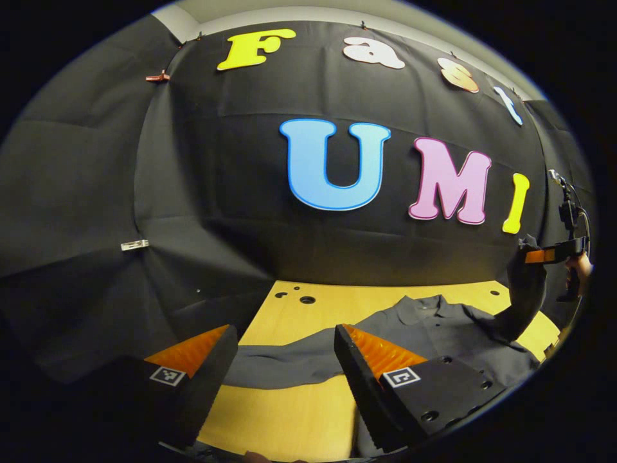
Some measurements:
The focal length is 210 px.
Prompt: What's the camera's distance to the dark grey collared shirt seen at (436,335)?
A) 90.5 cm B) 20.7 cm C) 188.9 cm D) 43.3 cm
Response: D

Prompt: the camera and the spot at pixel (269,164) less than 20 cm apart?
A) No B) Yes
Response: A

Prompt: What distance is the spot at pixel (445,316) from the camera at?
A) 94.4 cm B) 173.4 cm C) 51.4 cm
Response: C

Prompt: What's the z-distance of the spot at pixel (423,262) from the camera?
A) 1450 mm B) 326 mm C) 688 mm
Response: C

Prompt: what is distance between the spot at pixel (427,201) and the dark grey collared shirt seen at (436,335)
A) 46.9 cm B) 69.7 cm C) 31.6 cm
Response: A

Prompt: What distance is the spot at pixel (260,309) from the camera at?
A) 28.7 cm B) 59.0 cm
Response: B

